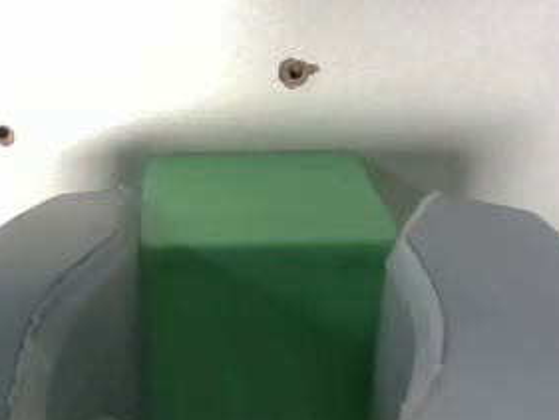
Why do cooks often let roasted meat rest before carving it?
Resting helps the meat keep more of its juices when it is cut.
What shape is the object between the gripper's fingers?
It is a block with flat faces and straight edges, like a cube.
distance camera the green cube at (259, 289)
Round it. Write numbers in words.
eleven centimetres
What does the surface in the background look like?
It is a pale, whitish surface with a couple of small dark holes or marks.
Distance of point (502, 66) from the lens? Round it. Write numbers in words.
fifteen centimetres
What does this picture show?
A close-up from a gripper camera shows a green block between two grey fingers, in front of a pale surface with a couple of small holes or marks.
